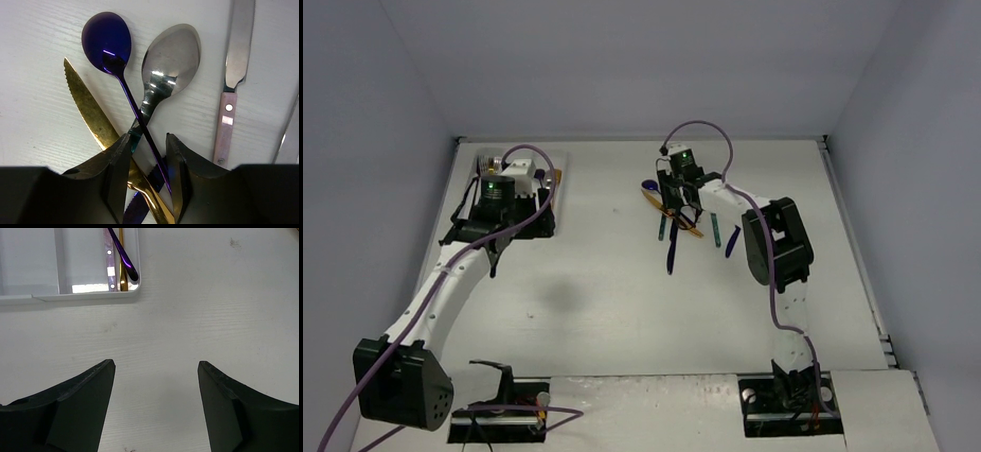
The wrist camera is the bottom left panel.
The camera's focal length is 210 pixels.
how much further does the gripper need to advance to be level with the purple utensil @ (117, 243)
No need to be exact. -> It's 20 centimetres.
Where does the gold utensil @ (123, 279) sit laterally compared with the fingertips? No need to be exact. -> Probably 5 centimetres to the left.
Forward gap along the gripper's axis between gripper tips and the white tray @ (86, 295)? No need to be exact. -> I'd say 14 centimetres.
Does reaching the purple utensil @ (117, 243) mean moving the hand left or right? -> I'd say left.
